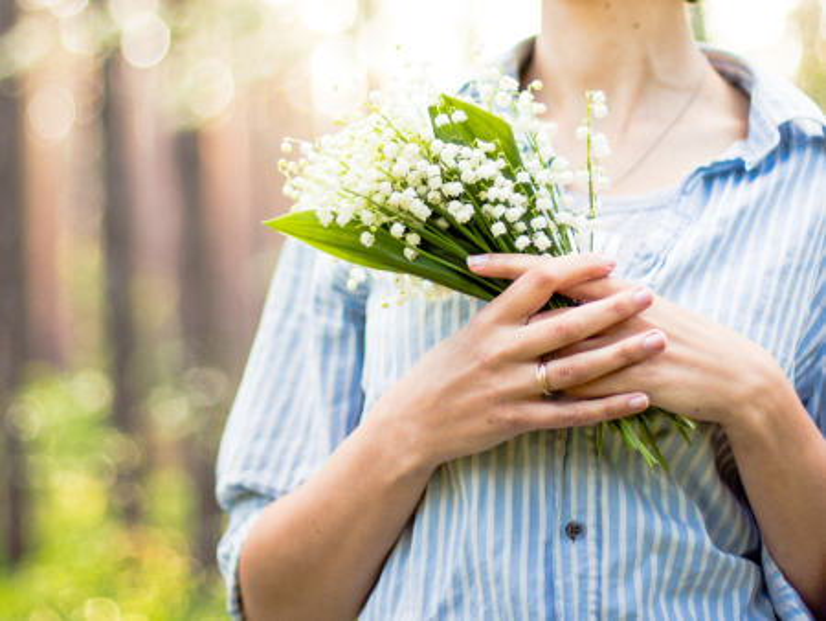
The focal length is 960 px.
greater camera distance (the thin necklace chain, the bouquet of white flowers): thin necklace chain
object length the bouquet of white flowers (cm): 25.4
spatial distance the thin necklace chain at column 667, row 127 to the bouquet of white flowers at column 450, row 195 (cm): 20.4
